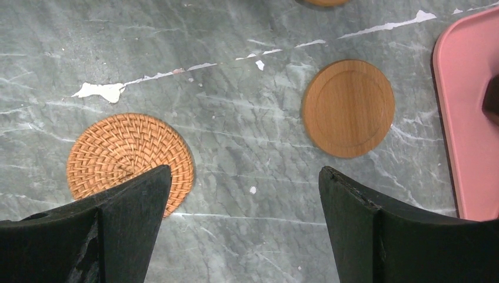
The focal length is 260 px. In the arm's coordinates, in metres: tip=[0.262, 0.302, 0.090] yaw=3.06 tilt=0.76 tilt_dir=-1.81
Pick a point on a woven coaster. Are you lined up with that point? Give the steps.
Woven coaster: at (129, 144)
Where the gripper would land if it went straight down: (234, 150)
Gap right in the picture ≈ -0.086 m
Gap up in the picture ≈ 0.008 m
Picture right, in the arm's axes = (cos(yaw), sin(yaw)) = (cos(3.06), sin(3.06)) = (-0.997, 0.082)
Picture up, in the arm's axes = (-sin(yaw), cos(yaw)) = (-0.082, -0.997)
Move = gap right × picture right + gap up × picture up = -0.086 × (-0.997, 0.082) + 0.008 × (-0.082, -0.997) = (0.085, -0.015) m
Goal = tip + move = (0.262, 0.302) + (0.085, -0.015) = (0.347, 0.287) m
Distance to move = √(0.085² + (-0.015)²) = 0.086 m
Lined up (within 0.02 m)? 0.086 ≥ 0.02, so no
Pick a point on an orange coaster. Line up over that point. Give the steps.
Orange coaster: at (349, 100)
Where the gripper would land if it went straight down: (234, 150)
Gap right in the picture ≈ 0.105 m
Gap up in the picture ≈ 0.045 m
Picture right, in the arm's axes = (cos(yaw), sin(yaw)) = (cos(3.06), sin(3.06)) = (-0.997, 0.082)
Picture up, in the arm's axes = (-sin(yaw), cos(yaw)) = (-0.082, -0.997)
Move = gap right × picture right + gap up × picture up = 0.105 × (-0.997, 0.082) + 0.045 × (-0.082, -0.997) = (-0.108, -0.036) m
Goal = tip + move = (0.262, 0.302) + (-0.108, -0.036) = (0.154, 0.266) m
Distance to move = √((-0.108)² + (-0.036)²) = 0.114 m
Lined up before the move (within 0.02 m)? 0.114 ≥ 0.02, so no
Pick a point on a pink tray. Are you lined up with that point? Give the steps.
Pink tray: at (466, 48)
Where the gripper would land if it went straight down: (234, 150)
Gap right in the picture ≈ 0.228 m
Gap up in the picture ≈ 0.096 m
Picture right, in the arm's axes = (cos(yaw), sin(yaw)) = (cos(3.06), sin(3.06)) = (-0.997, 0.082)
Picture up, in the arm's axes = (-sin(yaw), cos(yaw)) = (-0.082, -0.997)
Move = gap right × picture right + gap up × picture up = 0.228 × (-0.997, 0.082) + 0.096 × (-0.082, -0.997) = (-0.235, -0.077) m
Goal = tip + move = (0.262, 0.302) + (-0.235, -0.077) = (0.027, 0.225) m
Distance to move = √((-0.235)² + (-0.077)²) = 0.247 m
Lined up (within 0.02 m)? 0.247 ≥ 0.02, so no
